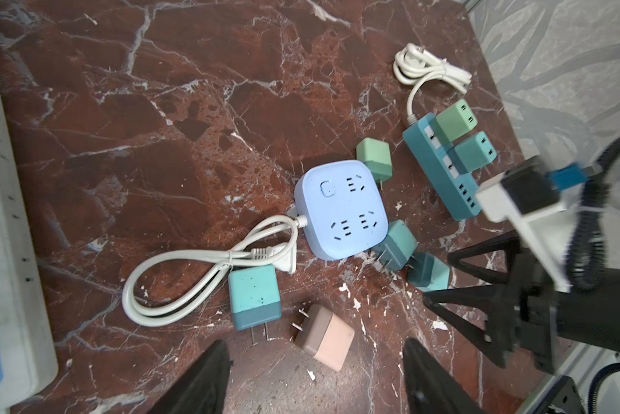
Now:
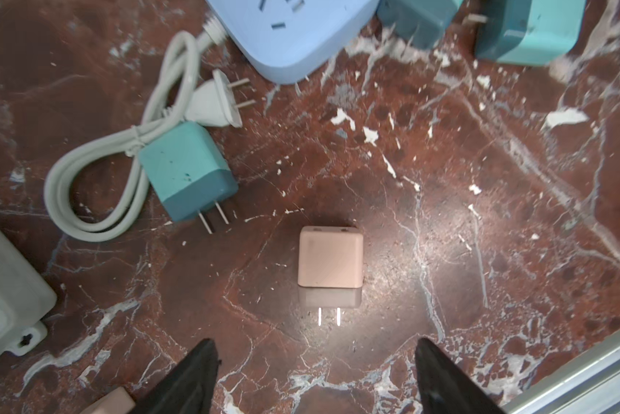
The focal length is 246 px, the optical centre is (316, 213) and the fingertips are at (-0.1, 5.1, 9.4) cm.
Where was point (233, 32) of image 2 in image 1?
[315, 231]
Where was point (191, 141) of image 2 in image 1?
[271, 277]
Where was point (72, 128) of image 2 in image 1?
[171, 229]
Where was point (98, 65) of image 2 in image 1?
[214, 200]
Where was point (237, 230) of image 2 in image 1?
[262, 345]
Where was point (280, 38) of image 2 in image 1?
[336, 244]
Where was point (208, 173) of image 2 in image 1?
[275, 302]
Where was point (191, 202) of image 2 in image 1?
[254, 318]
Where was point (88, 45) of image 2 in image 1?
[213, 186]
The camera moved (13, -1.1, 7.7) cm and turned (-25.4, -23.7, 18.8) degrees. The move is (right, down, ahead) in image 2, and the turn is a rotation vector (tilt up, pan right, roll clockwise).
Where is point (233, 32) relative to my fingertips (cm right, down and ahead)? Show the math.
Match in image 1: (315, 231)
Lens distortion: small
With the camera's turn undone = (315, 231) rotated by (25.4, 23.7, -18.8) degrees = (413, 94)
Disparity in x = 413 - 233 = 180 px
Pixels from centre = 413 - 316 = 97 px
Depth = (focal length * move right - pixels from centre * move ahead) / disparity = (246 * 13 - 97 * 7.7) / 180 = (3198 - 746.9) / 180 = 2451.1 / 180 = 13.6 cm
Right of the camera ~ -4.6 cm
Down from the camera ~ -9.4 cm
From the fingertips = (right, down, depth) - fingertips = (-4.6, -9.4, 13.6) - (-0.1, 5.1, 9.4) = (-4.5, -14.5, 4.2) cm
Would the fingertips close on that exact spot? no
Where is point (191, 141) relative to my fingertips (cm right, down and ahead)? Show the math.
Match in image 1: (271, 277)
Lens distortion: small
With the camera's turn undone = (271, 277) rotated by (25.4, 23.7, -18.8) degrees = (379, 160)
Disparity in x = 379 - 191 = 188 px
Pixels from centre = 379 - 316 = 63 px
Depth = (focal length * move right - pixels from centre * move ahead) / disparity = (246 * 13 - 63 * 7.7) / 188 = (3198 - 485.1) / 188 = 2712.9 / 188 = 14.4 cm
Right of the camera ~ -7.3 cm
Down from the camera ~ -4.0 cm
From the fingertips = (right, down, depth) - fingertips = (-7.3, -4.0, 14.4) - (-0.1, 5.1, 9.4) = (-7.2, -9.1, 5.0) cm
Would the fingertips close on that exact spot? no
